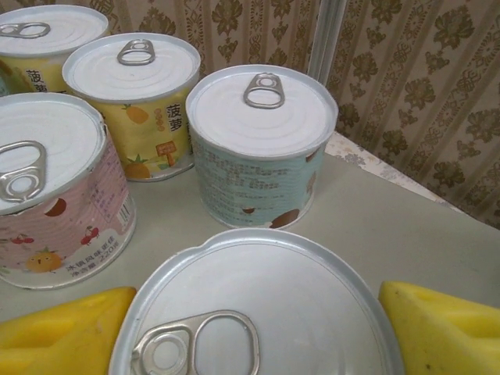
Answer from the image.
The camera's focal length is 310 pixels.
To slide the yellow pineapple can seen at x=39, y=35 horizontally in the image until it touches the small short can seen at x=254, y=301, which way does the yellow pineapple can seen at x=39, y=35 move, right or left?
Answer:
right
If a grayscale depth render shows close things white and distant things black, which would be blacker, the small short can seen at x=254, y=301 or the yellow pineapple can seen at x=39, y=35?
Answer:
the yellow pineapple can
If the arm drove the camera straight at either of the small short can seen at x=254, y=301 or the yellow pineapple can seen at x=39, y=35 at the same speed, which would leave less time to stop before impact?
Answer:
the small short can
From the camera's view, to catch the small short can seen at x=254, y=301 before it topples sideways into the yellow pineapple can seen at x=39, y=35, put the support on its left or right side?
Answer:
left
